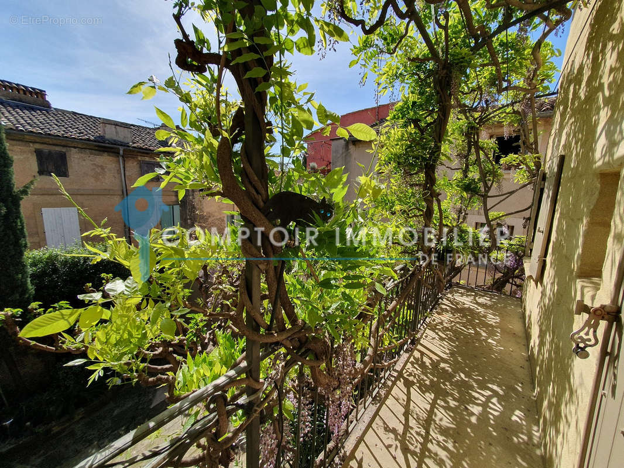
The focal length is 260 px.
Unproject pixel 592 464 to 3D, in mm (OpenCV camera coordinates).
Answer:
(1334, 1098, 1220)

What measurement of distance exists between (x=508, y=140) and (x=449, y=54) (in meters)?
7.91

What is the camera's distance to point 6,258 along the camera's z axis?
5.35 m

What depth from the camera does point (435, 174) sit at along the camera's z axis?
2.85m

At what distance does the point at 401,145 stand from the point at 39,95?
1443cm

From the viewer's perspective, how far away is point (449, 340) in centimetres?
317

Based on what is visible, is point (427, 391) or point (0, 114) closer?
point (427, 391)

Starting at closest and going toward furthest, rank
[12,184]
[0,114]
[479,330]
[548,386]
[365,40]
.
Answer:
[548,386]
[365,40]
[479,330]
[12,184]
[0,114]

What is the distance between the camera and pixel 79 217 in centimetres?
951

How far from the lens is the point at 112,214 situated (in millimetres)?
10039

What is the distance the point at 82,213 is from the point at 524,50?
158 inches

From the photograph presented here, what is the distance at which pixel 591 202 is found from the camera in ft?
5.53

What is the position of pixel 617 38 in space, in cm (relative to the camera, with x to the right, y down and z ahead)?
(186, -119, 157)

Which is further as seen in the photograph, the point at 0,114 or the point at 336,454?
the point at 0,114

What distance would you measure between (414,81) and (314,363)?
2.96 meters

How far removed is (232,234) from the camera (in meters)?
0.94

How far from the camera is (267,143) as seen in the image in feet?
3.05

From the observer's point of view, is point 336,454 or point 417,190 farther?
point 417,190

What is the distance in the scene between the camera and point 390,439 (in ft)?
6.18

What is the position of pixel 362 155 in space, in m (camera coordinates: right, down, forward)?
(1.99, -3.10, 10.20)

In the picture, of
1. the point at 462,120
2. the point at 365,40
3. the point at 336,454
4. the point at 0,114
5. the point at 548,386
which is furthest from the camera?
the point at 0,114

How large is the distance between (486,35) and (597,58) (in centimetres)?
87

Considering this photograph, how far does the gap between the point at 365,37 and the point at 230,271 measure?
266 cm
